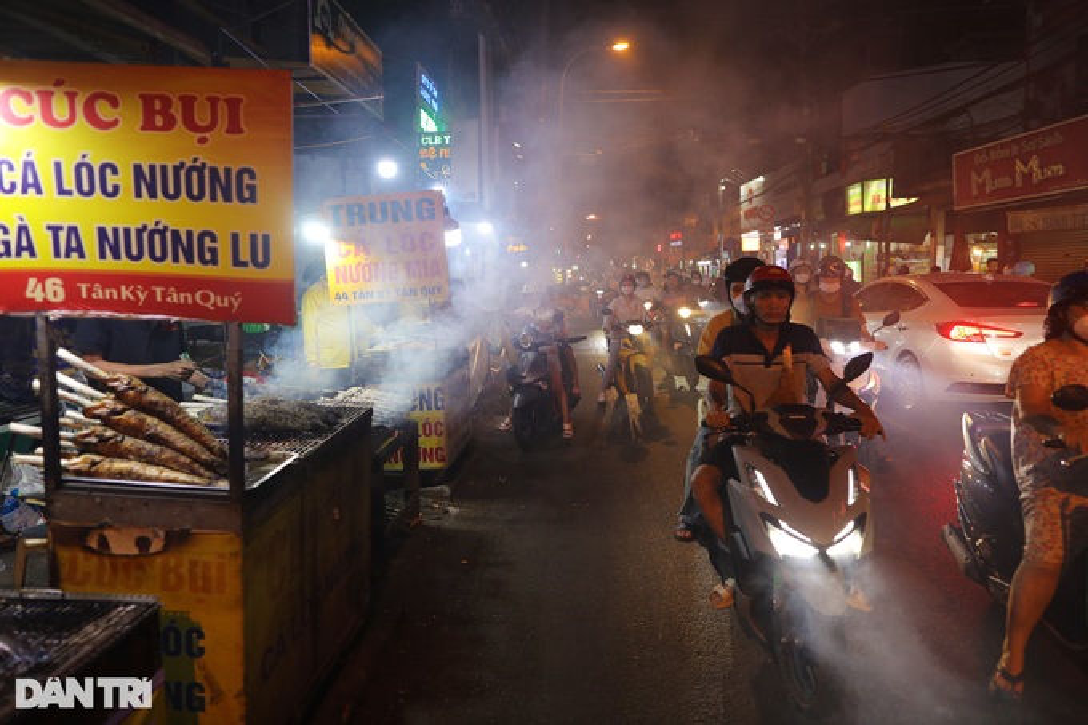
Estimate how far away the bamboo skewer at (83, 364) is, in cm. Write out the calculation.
Opposite edges: (56, 350), (108, 378)
True size ~ 26.1 cm
Size in pixels = sqrt((108 - 56)**2 + (378 - 350)**2) = 59 px
Focal length ~ 700 px
Depth = focal length * true size / size in pixels = 700 * 26.1 / 59 = 309.7 cm
